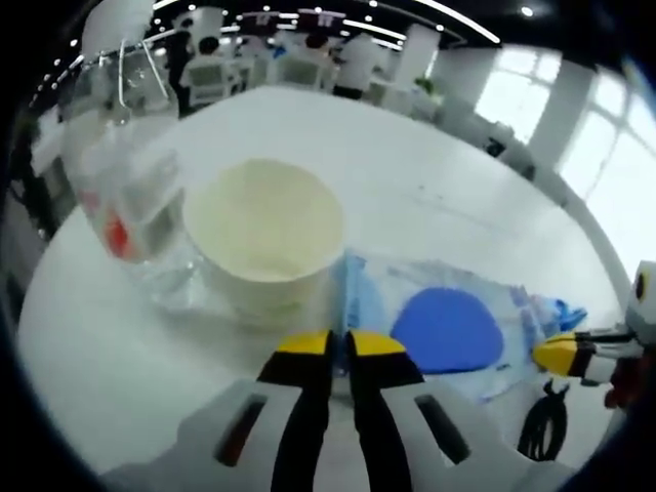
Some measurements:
Check if the spot at (439, 295) is closer to camera than the spot at (337, 92). (Y/N) Y.
Estimate the camera's range to the spot at (156, 249). I need it in mm. 78
Please compute the straight-line distance between the spot at (337, 92) and the spot at (156, 249). I need it in mm. 2591
How long would a straight line from the spot at (155, 178) to the spot at (394, 156) be (mm)? 381
Where along the depth axis is the spot at (301, 124), counting from the camera (mm)? 385
what depth is the spot at (426, 91) at
I need it in mm. 2501
